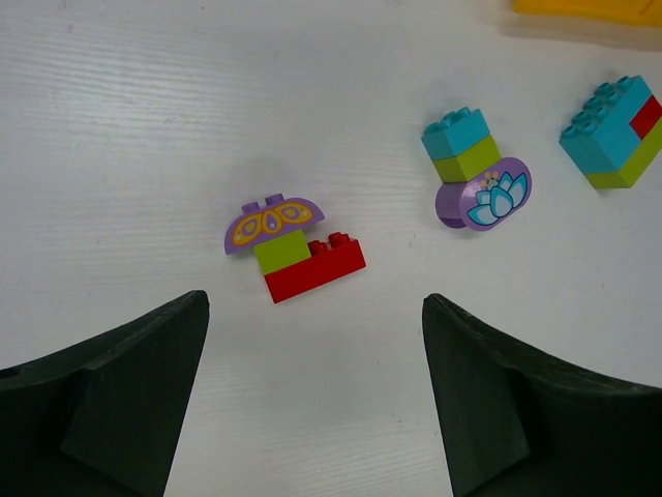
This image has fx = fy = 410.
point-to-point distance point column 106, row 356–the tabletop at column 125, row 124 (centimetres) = 19.7
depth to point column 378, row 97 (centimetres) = 28.0
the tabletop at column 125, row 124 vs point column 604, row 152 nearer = tabletop at column 125, row 124
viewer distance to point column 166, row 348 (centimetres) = 11.2
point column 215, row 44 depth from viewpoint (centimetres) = 24.8
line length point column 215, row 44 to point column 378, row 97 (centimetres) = 11.1
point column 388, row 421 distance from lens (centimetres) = 31.2
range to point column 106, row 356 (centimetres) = 8.6
